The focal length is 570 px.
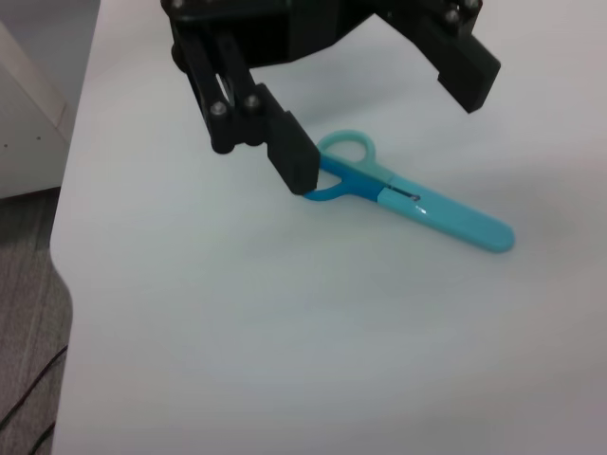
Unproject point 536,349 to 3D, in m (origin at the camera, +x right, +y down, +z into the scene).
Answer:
(0.091, 0.048, 0.233)

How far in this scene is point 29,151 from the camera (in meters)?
1.508

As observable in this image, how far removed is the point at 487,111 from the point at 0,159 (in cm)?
152.0

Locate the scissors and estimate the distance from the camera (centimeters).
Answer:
(411,196), 28.5 centimeters

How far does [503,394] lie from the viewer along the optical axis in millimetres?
226

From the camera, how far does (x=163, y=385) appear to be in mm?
268

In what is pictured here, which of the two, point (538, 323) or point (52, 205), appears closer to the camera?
point (538, 323)

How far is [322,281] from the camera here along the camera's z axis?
27.9cm

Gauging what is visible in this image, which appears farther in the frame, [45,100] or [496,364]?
[45,100]

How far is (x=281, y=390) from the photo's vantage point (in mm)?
252

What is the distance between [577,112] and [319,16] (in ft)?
0.531

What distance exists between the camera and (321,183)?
31.5 cm

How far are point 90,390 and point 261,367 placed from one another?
86 mm

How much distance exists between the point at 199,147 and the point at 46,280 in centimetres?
124.6

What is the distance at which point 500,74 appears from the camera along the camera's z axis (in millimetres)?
330

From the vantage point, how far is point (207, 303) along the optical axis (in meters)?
0.289

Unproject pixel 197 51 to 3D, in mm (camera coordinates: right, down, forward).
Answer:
(-38, -61, 197)

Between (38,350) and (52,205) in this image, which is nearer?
(38,350)
